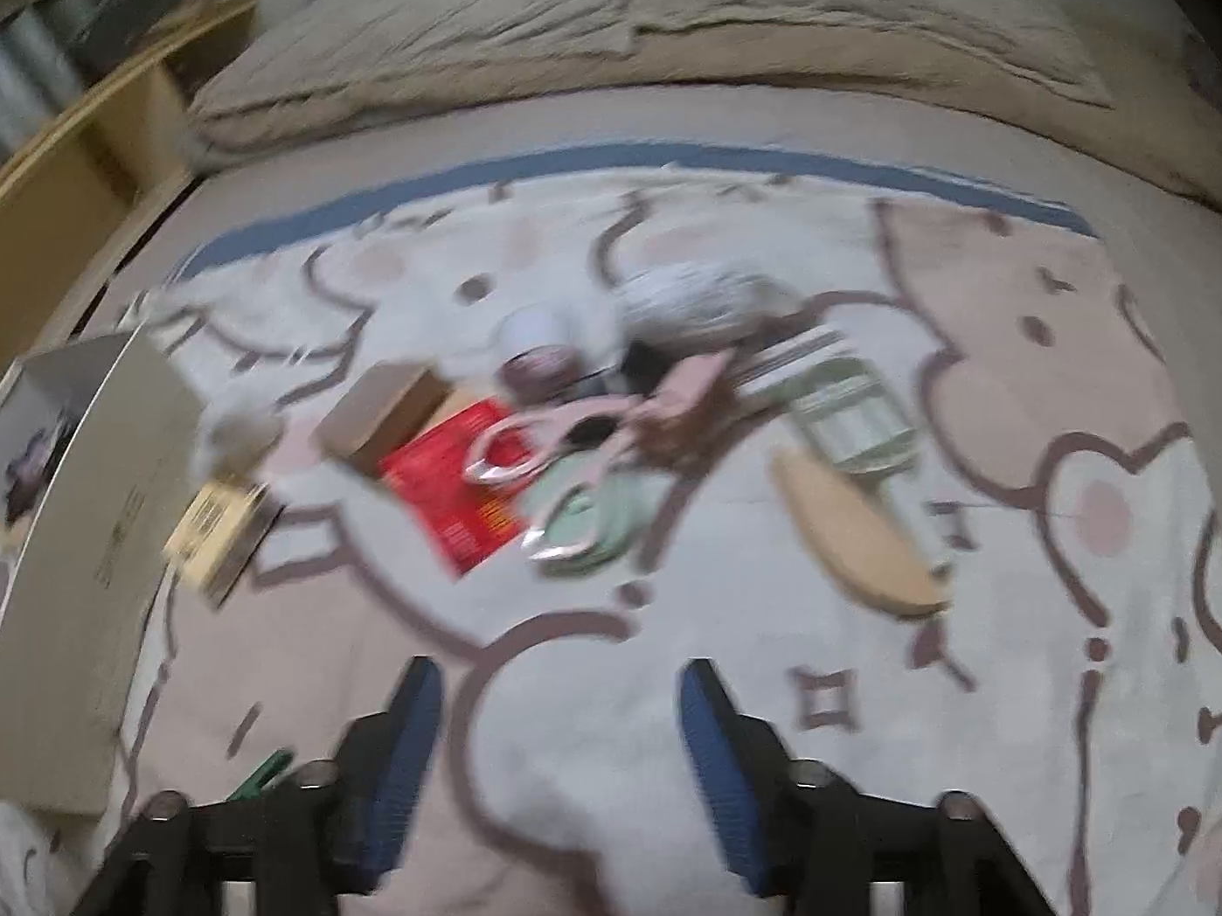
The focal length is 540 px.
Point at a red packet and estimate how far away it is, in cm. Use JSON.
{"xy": [468, 521], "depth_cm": 23.1}
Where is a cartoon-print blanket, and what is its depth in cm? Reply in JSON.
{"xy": [560, 912], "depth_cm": 16.1}
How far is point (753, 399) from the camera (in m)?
0.23
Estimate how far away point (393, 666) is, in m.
0.22
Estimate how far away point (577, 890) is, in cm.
16.4
